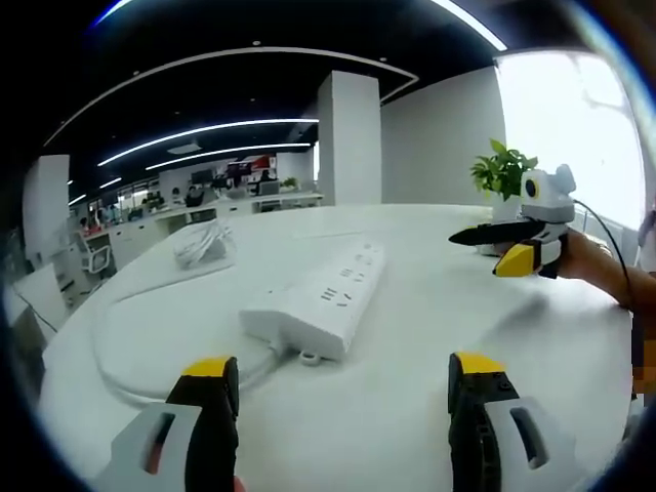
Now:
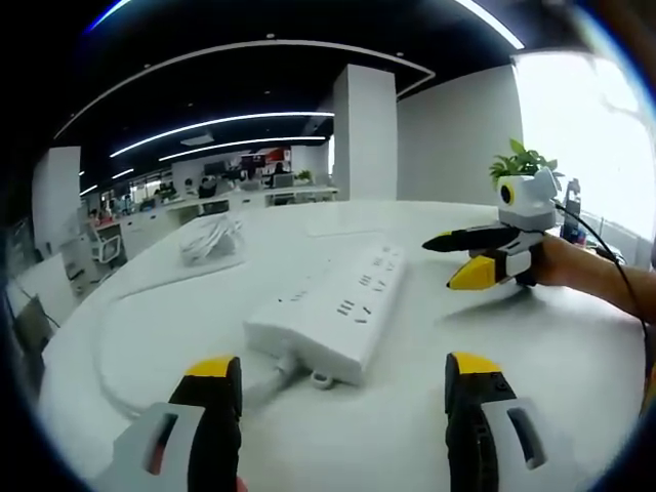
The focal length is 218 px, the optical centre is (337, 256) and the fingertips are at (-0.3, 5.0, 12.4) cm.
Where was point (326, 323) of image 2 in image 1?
[312, 307]
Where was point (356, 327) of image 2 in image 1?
[338, 310]
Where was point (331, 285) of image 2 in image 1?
[316, 277]
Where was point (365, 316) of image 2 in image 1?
[346, 301]
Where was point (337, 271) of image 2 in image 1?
[321, 266]
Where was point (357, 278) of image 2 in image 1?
[339, 271]
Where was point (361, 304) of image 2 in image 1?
[342, 292]
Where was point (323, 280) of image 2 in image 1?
[308, 274]
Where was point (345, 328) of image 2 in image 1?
[329, 311]
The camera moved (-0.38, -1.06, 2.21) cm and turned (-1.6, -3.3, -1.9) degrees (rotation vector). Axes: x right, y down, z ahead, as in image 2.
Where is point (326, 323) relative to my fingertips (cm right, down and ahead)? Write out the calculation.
In image 1: (312, 307)
Lens distortion: small
With the camera's turn undone = (312, 307) rotated by (1.6, 3.3, 1.9) degrees = (323, 300)
Disparity in y = 300 - 323 = -23 px
Pixels from centre = 300 - 256 = 44 px
Depth = (focal length · move down - pixels from centre · move ahead) / disparity = (218 · (-1.06) - 44 · 2.21) / (-23) = (-231.08 - 97.24) / (-23) = -328.32 / (-23) = 14.3 cm
Right of the camera = (x - centre x) · depth / focal length = (326 - 337) · 14.3 / 218 = -0.7 cm
Down from the camera = (y - centre y) · depth / focal length = (323 - 256) · 14.3 / 218 = 4.4 cm
Offset = (right, down, depth) - fingertips = (-0.7, 4.4, 14.3) - (-0.3, 5.0, 12.4) = (-0.4, -0.6, 1.9) cm
Between the fingers? no
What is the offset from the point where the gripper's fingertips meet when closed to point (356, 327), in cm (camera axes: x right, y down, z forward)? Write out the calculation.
In image 1: (338, 310)
Lens distortion: small
With the camera's turn undone = (338, 310) rotated by (1.6, 3.3, 1.9) degrees = (349, 304)
Disparity in y = 304 - 327 = -23 px
Pixels from centre = 304 - 256 = 48 px
Depth = (focal length · move down - pixels from centre · move ahead) / disparity = (218 · (-1.06) - 48 · 2.21) / (-23) = (-231.08 - 106.08) / (-23) = -337.16 / (-23) = 14.7 cm
Right of the camera ≈ 1.3 cm
Down from the camera ≈ 5.0 cm
Offset = (right, down, depth) - fingertips = (1.3, 5.0, 14.7) - (-0.3, 5.0, 12.4) = (1.6, 0.0, 2.3) cm
Between the fingers? no
